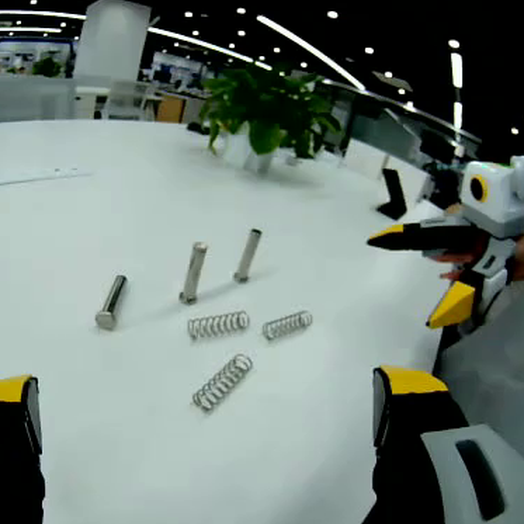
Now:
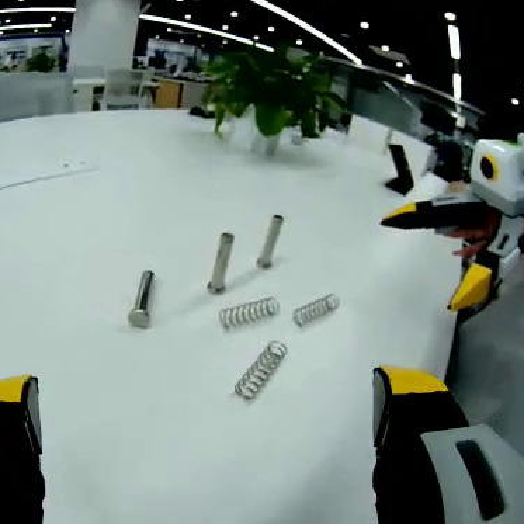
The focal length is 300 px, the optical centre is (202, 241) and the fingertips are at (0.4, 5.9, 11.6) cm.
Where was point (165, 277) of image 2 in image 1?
[136, 283]
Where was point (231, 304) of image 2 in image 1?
[200, 314]
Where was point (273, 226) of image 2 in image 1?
[251, 241]
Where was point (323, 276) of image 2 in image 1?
[301, 292]
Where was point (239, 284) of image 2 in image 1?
[212, 296]
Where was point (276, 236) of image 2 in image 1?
[253, 251]
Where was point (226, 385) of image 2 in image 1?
[187, 395]
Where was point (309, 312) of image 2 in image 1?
[280, 327]
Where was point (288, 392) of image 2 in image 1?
[250, 406]
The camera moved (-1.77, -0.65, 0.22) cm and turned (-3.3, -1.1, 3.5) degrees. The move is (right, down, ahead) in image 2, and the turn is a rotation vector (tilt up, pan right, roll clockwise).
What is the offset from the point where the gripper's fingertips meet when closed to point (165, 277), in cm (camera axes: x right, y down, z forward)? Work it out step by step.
Match in image 1: (136, 283)
Lens distortion: too large to triangulate
Estimated depth ≈ 28.1 cm
Right of the camera = (x - centre x) * depth / focal length = (165 - 202) * 28.1 / 300 = -3.5 cm
Down from the camera = (y - centre y) * depth / focal length = (277 - 241) * 28.1 / 300 = 3.4 cm
From the fingertips = (right, down, depth) - fingertips = (-3.5, 3.4, 28.1) - (0.4, 5.9, 11.6) = (-3.9, -2.5, 16.5) cm
Would closing now pinch that exact spot? no
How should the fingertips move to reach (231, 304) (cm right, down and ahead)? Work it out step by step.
Match in image 1: (200, 314)
Lens distortion: small
With the camera's turn undone = (200, 314) rotated by (3.3, 1.1, -3.5) degrees = (210, 296)
Parallax in x = 210 - 231 = -21 px
Pixels from centre = 210 - 202 = 8 px
Depth = (focal length * move right - pixels from centre * move ahead) / parallax = (300 * (-1.77) - 8 * 0.22) / (-21) = (-531 - 1.76) / (-21) = -532.76 / (-21) = 25.4 cm
Right of the camera = (x - centre x) * depth / focal length = (231 - 202) * 25.4 / 300 = 2.5 cm
Down from the camera = (y - centre y) * depth / focal length = (304 - 241) * 25.4 / 300 = 5.3 cm
From the fingertips = (right, down, depth) - fingertips = (2.5, 5.3, 25.4) - (0.4, 5.9, 11.6) = (2.1, -0.6, 13.8) cm
Would closing now pinch that exact spot? no
